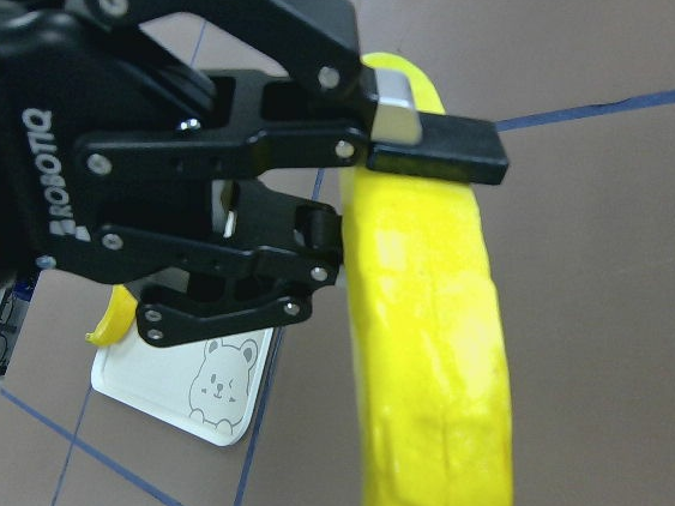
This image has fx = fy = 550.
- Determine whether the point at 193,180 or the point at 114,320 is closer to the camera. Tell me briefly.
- Should be the point at 193,180.
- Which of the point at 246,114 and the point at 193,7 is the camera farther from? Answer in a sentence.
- The point at 246,114 is further.
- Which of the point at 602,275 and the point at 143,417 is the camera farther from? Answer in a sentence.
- The point at 143,417 is more distant.
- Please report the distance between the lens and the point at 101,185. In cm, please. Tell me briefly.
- Roughly 14.0 cm from the viewpoint.
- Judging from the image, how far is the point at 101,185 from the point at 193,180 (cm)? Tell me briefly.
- Roughly 2.4 cm.
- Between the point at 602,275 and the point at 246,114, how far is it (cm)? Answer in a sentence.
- My estimate is 30.0 cm.
